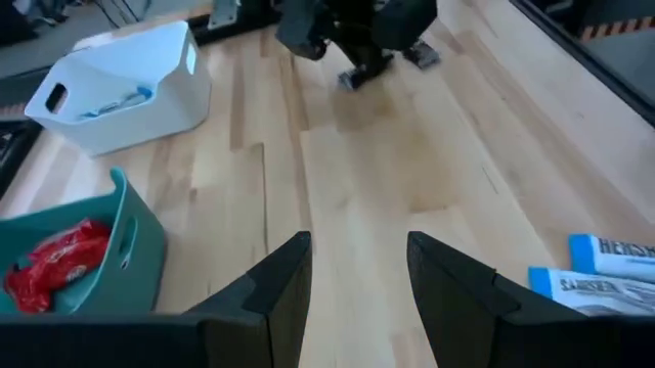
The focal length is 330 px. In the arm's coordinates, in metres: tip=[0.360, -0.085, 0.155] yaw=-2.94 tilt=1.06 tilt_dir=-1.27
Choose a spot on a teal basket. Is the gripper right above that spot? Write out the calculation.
Teal basket: at (117, 289)
Where the gripper would land: (389, 358)
Offset right in the picture ≈ -0.190 m
Offset up in the picture ≈ 0.042 m
Picture right, in the arm's axes = (cos(yaw), sin(yaw)) = (cos(-2.94), sin(-2.94)) = (-0.980, -0.200)
Picture up, in the arm's axes = (-sin(yaw), cos(yaw)) = (0.200, -0.980)
Move = offset right × picture right + offset up × picture up = -0.190 × (-0.980, -0.200) + 0.042 × (0.200, -0.980) = (0.195, -0.003) m
New position = tip + move = (0.360, -0.085) + (0.195, -0.003) = (0.555, -0.088) m
Distance to move = √(0.195² + (-0.003)²) = 0.195 m
Lined up (within 0.02 m)? 0.195 ≥ 0.02, so no
